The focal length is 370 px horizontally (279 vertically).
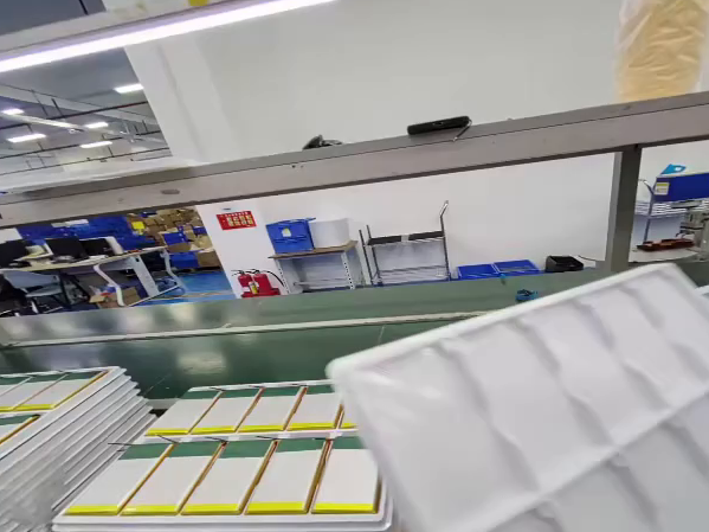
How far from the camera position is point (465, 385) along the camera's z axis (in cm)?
21.0

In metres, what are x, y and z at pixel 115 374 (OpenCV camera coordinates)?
(-0.436, 0.266, 0.687)

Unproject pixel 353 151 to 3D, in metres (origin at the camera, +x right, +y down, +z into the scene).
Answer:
(0.002, -0.201, 0.559)

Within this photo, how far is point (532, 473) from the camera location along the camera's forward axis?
18.5 cm

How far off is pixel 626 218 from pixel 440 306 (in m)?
0.953

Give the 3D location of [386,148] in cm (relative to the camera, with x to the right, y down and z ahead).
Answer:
(4.7, -20.6, 55.0)

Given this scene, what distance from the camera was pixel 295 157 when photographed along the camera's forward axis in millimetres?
571

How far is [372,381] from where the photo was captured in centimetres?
19.5

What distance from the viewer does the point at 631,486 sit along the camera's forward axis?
0.194m

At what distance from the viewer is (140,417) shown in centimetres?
69.1

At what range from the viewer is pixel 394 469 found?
0.175 meters

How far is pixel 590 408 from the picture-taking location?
224 mm

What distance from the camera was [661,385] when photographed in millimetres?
253
